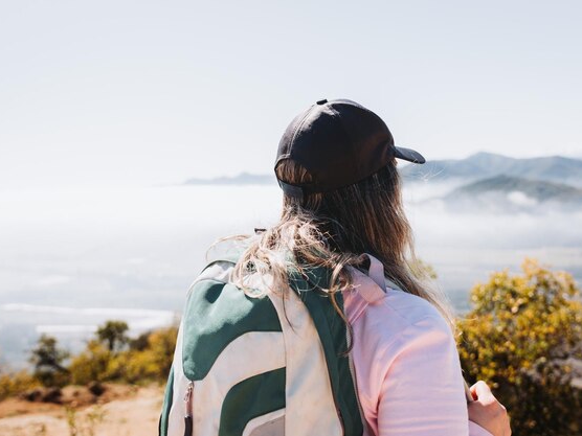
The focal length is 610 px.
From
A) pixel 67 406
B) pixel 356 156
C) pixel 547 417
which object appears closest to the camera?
pixel 356 156

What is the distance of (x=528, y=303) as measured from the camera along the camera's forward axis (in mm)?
5440

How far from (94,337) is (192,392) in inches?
521

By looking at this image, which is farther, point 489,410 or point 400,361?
point 489,410

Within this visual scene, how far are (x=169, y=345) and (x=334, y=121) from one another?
1092 centimetres

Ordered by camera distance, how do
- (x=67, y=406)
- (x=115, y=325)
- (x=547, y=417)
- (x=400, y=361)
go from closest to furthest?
(x=400, y=361)
(x=547, y=417)
(x=67, y=406)
(x=115, y=325)

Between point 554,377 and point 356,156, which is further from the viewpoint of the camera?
point 554,377

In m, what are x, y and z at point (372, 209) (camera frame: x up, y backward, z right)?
(0.02, -1.48, 0.20)

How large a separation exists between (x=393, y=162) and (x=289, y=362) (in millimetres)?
579

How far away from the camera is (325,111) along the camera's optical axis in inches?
58.0

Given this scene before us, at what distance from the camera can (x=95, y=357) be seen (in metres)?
12.5

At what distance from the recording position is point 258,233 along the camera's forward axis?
1.62 m

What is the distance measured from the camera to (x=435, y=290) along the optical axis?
161cm

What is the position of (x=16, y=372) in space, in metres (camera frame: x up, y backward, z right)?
(-2.92, -11.48, -5.18)

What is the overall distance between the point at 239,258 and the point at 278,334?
0.27m

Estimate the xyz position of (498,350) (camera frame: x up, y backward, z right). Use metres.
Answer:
(-1.12, -5.16, 1.75)

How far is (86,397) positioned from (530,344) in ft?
21.8

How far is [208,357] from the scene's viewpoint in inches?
51.0

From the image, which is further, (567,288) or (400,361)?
(567,288)

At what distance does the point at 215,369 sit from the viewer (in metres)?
1.28

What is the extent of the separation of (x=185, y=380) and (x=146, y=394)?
338 inches

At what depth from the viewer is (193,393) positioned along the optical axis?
1312 millimetres

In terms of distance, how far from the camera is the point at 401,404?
1.20m
